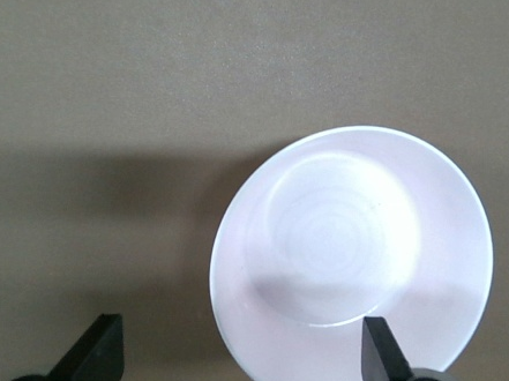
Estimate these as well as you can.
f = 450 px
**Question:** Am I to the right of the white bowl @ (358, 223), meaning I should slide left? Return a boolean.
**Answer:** False

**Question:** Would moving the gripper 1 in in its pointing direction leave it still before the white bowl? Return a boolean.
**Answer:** True

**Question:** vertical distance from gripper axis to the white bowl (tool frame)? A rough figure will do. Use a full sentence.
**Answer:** Aligning the fingers with the white bowl, as seen in the wrist camera, takes a vertical move of 1 in up.

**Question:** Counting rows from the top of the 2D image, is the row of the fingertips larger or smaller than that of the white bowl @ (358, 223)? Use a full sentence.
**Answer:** The row number is larger for the fingertips.

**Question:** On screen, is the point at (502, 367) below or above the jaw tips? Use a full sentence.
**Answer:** The point at (502, 367) appears below the jaw tips in the picture.

